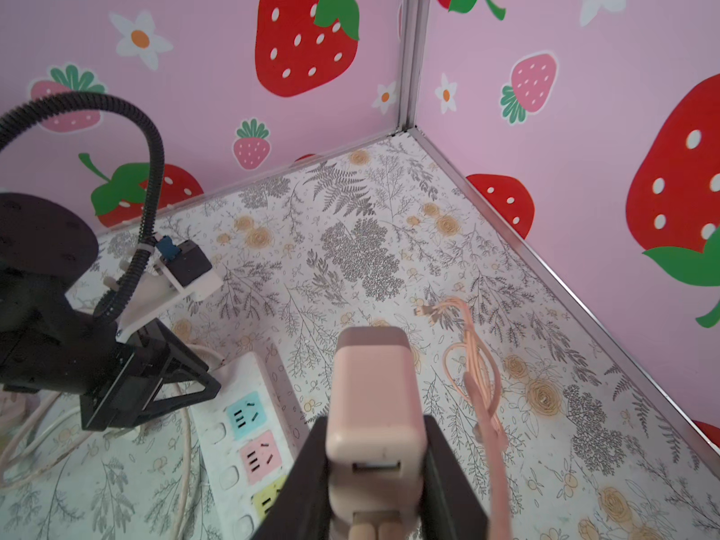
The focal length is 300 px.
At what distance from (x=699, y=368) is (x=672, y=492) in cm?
12.8

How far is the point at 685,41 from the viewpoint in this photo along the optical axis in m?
0.244

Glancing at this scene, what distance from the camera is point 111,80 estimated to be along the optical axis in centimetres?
41.4

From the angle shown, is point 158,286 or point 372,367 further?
point 158,286

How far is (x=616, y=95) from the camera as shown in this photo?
0.302m

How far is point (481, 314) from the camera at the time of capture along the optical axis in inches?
16.09

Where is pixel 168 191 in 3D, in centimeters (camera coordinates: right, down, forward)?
(-34.1, -13.3, 56.0)

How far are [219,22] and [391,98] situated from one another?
1.076 feet

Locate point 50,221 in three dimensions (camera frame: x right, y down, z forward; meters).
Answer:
(-0.193, -0.029, 0.199)

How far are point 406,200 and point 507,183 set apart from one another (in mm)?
166

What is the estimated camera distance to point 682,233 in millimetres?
293

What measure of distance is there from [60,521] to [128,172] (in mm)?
431

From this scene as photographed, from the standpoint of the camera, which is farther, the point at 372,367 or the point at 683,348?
the point at 683,348

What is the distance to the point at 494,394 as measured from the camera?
34.4cm

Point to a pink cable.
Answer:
[477,365]

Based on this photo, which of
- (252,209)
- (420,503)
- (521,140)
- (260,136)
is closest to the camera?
(420,503)

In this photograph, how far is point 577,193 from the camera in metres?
0.380

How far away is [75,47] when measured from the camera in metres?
0.378

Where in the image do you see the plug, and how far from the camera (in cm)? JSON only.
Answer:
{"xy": [377, 397], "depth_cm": 8.4}
